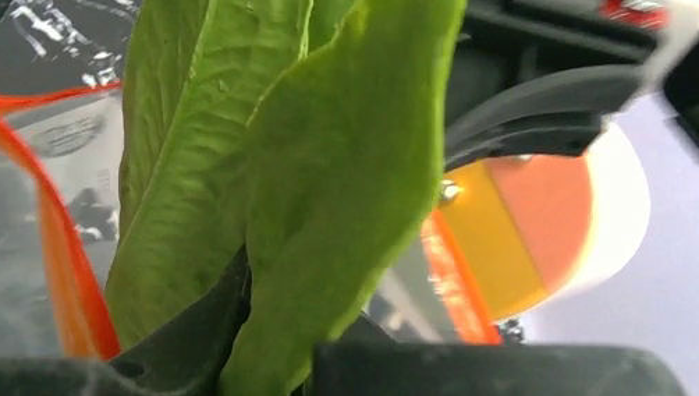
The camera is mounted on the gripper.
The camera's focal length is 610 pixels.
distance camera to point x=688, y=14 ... 8 inches
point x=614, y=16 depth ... 8 inches
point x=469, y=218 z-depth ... 21 inches
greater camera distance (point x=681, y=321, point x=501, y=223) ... Point x=681, y=321
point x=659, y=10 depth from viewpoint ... 8 inches
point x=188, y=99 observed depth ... 5 inches
